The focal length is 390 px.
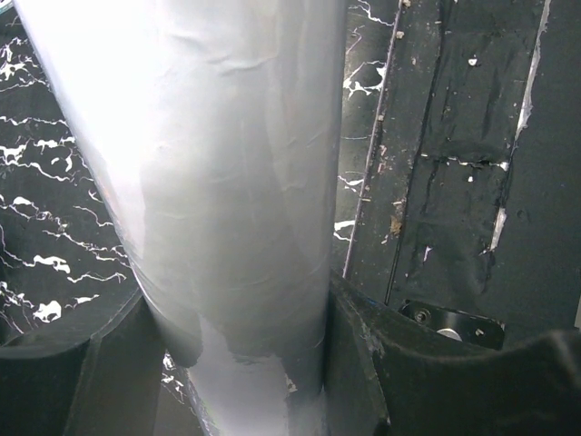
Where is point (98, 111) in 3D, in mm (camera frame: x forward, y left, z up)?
(60, 31, 17)

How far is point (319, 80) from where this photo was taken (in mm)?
67

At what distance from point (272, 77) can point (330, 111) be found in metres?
0.016

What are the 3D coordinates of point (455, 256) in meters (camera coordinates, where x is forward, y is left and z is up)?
(0.309, -0.122, -0.029)

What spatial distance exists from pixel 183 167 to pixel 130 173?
0.034 ft

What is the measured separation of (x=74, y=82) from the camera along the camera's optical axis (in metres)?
0.058

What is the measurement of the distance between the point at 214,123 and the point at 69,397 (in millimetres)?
50

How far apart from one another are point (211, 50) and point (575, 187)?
313mm

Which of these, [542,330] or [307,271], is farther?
[542,330]

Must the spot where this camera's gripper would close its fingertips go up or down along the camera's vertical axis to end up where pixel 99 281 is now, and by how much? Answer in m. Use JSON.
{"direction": "down", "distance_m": 0.045}

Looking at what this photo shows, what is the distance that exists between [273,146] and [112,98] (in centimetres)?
2.7

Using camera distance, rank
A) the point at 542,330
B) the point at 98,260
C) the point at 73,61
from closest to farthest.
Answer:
the point at 73,61 < the point at 542,330 < the point at 98,260

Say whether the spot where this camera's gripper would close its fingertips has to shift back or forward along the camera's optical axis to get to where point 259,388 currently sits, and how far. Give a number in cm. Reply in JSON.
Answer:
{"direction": "back", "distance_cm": 4.3}

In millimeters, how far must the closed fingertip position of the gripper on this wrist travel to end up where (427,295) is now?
208

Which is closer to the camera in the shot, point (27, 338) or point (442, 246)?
point (27, 338)

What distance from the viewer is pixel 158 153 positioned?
6.3 centimetres

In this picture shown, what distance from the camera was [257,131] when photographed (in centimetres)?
6.4

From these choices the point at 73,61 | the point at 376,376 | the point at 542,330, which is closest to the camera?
the point at 73,61

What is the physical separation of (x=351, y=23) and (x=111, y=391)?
0.338 meters

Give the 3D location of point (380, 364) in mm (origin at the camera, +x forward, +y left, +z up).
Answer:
(76, -17, -28)

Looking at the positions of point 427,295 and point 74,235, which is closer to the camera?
point 427,295

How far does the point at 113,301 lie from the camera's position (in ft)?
0.317

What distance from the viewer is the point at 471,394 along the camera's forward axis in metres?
0.051

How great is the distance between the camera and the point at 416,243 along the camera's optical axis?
318 mm

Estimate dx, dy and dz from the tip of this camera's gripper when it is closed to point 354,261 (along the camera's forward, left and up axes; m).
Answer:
(0.178, -0.069, -0.016)

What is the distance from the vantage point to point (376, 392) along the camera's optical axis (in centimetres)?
7.8

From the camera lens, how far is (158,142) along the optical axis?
0.203ft
